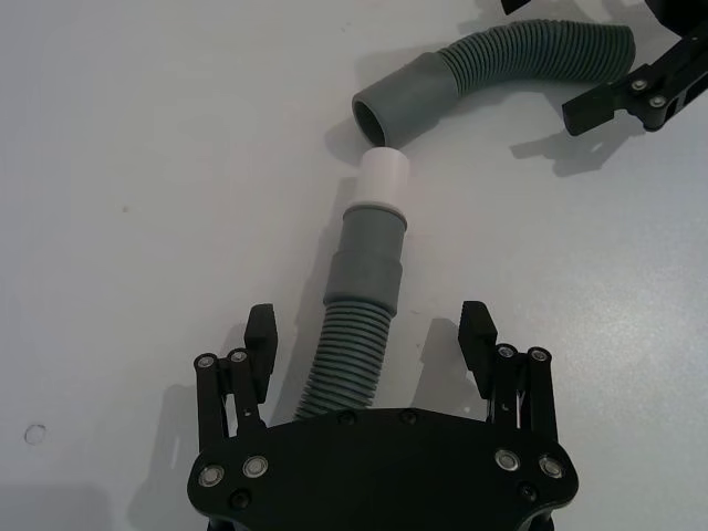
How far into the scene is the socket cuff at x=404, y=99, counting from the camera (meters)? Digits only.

0.179

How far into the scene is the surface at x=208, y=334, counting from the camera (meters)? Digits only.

0.162

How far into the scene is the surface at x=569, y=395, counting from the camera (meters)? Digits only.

0.156

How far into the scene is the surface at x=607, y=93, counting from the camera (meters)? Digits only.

0.170

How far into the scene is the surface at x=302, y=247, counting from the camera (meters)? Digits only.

0.177

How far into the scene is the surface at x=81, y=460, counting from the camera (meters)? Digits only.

0.144

